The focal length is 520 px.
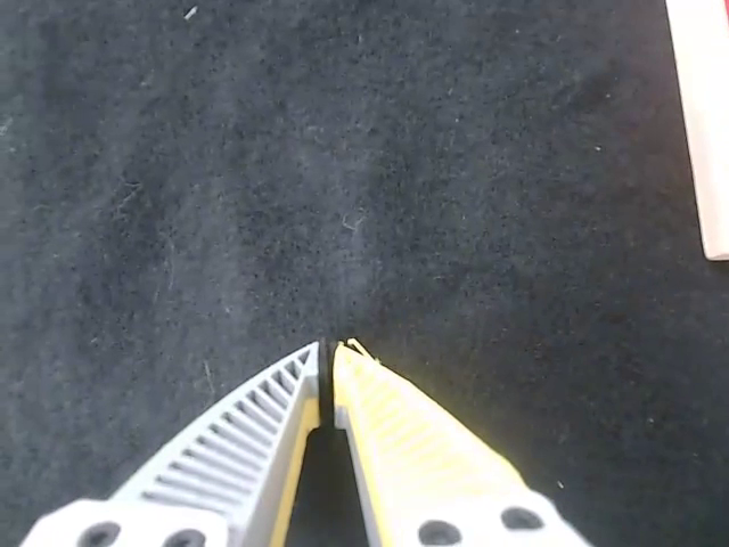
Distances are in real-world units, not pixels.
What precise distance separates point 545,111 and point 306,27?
6.9 cm

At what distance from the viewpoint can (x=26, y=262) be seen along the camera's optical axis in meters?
0.142

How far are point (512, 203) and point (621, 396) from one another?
54 millimetres

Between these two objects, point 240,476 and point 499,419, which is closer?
point 240,476

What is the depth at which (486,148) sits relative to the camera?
137 millimetres

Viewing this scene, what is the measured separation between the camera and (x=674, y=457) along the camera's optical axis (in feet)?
0.410

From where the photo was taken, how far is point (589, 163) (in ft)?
0.442

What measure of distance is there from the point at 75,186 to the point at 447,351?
4.32 inches

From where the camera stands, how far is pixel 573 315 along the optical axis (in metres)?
0.130

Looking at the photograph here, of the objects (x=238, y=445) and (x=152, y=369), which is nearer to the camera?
(x=238, y=445)

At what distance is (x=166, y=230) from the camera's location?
0.460ft

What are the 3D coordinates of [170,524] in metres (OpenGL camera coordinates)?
(-0.025, -0.035, -0.070)

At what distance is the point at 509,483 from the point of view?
8.0 centimetres

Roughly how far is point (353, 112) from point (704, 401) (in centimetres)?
11.4

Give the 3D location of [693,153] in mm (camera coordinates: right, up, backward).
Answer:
(87, 29, -133)

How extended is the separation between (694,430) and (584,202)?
2.40 inches

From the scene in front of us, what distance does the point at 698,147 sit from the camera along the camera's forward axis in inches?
5.17

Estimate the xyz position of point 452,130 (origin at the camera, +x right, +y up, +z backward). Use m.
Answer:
(0.027, 0.036, -0.138)

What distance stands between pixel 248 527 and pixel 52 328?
0.094m

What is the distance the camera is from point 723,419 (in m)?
0.125
